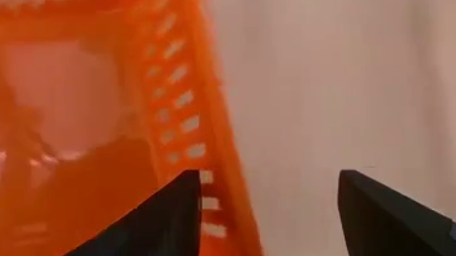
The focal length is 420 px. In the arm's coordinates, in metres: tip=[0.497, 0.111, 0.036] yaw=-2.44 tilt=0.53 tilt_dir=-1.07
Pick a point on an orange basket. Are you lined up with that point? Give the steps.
Orange basket: pixel (22, 45)
Spot straight below the gripper: (256, 184)
Gap right in the image ~ -0.081 m
Gap up in the image ~ 0.047 m
Image right, in the arm's axes = (cos(yaw), sin(yaw)) = (cos(-2.44), sin(-2.44)) = (-0.764, -0.645)
Image up, in the arm's axes = (-sin(yaw), cos(yaw)) = (0.645, -0.764)
Move = gap right * image right + gap up * image up = -0.081 * (-0.764, -0.645) + 0.047 * (0.645, -0.764) = (0.092, 0.016) m
New position = tip + move = (0.497, 0.111) + (0.092, 0.016) = (0.589, 0.127) m
Length of the move = sqrt(0.092**2 + 0.016**2) = 0.093 m
Lined up (within 0.02 m)? 0.093 >= 0.02, so no
